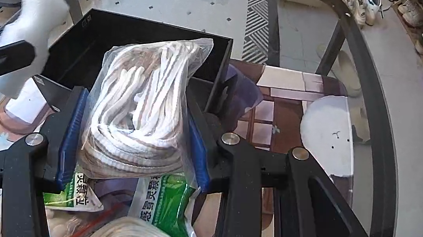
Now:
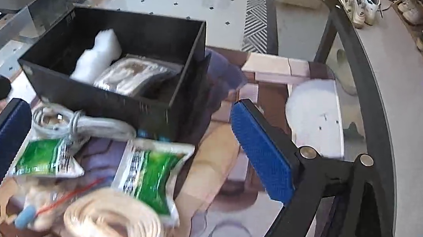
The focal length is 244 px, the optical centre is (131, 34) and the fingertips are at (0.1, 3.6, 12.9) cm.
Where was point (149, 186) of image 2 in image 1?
[168, 213]
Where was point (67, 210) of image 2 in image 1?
out of view
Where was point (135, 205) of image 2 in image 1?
[154, 233]
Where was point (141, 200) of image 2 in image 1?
[160, 228]
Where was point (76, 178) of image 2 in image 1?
[95, 211]
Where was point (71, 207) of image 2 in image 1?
out of view
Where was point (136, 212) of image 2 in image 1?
out of view
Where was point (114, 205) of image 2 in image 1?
[134, 234]
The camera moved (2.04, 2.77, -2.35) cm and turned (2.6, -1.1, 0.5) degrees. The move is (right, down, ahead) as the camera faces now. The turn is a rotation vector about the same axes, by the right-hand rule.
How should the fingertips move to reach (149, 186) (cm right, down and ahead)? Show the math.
Match in image 1: (168, 213)
Lens distortion: too large to triangulate
Depth by eye: about 17.4 cm
Right of the camera: about 1.5 cm
Down from the camera: about 12.7 cm
Offset = (right, down, depth) - fingertips = (1.5, 12.7, 17.4) - (0.1, 3.6, 12.9) = (1.4, 9.1, 4.5) cm
Between the fingers? no
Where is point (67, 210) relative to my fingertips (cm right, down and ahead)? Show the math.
Match in image 1: out of view, so can't triangulate
Depth by eye: about 14.7 cm
Right of the camera: about -5.0 cm
Down from the camera: about 13.7 cm
Offset = (right, down, depth) - fingertips = (-5.0, 13.7, 14.7) - (0.1, 3.6, 12.9) = (-5.1, 10.1, 1.8) cm
Between the fingers? no
